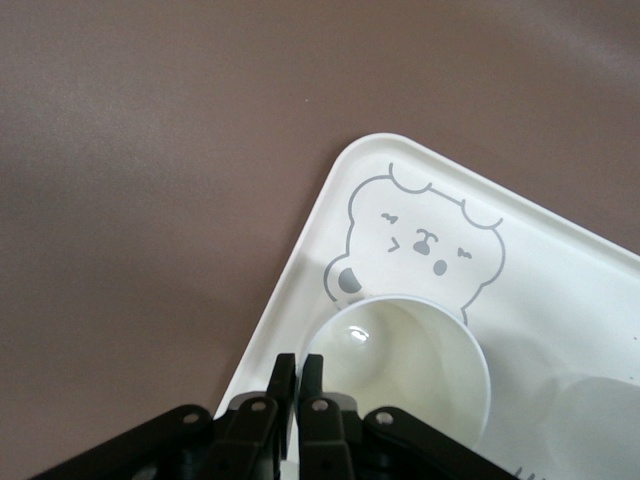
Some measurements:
depth to the tray at (560, 260) (inches) = 9.4
the spot at pixel (488, 233) camera depth (inches) = 9.3
camera depth of the spot at pixel (501, 386) (inches) = 9.3
